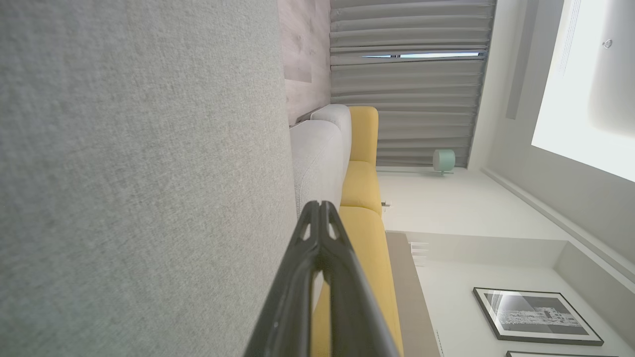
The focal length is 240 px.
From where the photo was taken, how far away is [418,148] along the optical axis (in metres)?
3.574

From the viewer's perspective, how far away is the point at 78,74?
0.286 ft

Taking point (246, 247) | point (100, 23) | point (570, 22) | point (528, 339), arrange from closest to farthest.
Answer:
point (100, 23) < point (246, 247) < point (528, 339) < point (570, 22)

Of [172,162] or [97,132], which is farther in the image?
[172,162]

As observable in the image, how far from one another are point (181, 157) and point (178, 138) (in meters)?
0.011

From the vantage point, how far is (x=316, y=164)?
0.787 m

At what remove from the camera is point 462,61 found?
3.062 m

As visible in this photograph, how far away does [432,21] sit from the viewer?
294.9 centimetres

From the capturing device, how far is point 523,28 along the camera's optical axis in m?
2.706

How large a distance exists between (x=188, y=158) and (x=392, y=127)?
3.672 m

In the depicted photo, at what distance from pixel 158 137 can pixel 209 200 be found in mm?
54

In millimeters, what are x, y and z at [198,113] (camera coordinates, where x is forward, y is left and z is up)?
(153, 75, 48)

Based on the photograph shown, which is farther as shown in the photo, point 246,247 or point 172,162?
point 246,247

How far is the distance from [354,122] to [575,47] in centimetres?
212.1

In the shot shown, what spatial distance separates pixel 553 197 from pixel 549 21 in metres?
1.796

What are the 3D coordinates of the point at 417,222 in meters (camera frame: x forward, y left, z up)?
(2.139, -0.890, -0.297)

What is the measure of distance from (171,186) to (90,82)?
0.195 ft

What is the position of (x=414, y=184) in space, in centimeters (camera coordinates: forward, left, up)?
(301.2, -121.5, 5.9)

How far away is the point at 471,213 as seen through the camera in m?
2.256

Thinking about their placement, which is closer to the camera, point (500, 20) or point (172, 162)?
point (172, 162)

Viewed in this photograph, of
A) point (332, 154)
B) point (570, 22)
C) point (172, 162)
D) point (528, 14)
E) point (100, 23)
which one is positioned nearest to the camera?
point (100, 23)

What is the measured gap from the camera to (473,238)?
6.308ft

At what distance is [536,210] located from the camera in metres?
2.275
